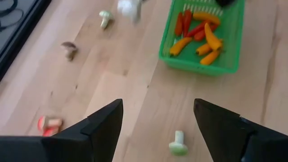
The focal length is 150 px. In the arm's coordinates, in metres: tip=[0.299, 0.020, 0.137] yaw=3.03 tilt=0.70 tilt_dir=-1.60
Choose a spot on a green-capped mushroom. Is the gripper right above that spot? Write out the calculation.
Green-capped mushroom: at (178, 143)
Where the gripper would land: (157, 123)
Gap right in the picture ≈ 0.030 m
Gap up in the picture ≈ -0.030 m
Picture right, in the arm's axes = (cos(yaw), sin(yaw)) = (cos(3.03), sin(3.03)) = (-0.994, 0.111)
Picture up, in the arm's axes = (-sin(yaw), cos(yaw)) = (-0.111, -0.994)
Move = gap right * picture right + gap up * picture up = 0.030 * (-0.994, 0.111) + (-0.030) * (-0.111, -0.994) = (-0.026, 0.033) m
Goal = tip + move = (0.299, 0.020) + (-0.026, 0.033) = (0.273, 0.053) m
Distance to move = sqrt((-0.026)^2 + 0.033^2) = 0.042 m
Lined up (within 0.02 m)? 0.042 >= 0.02, so no
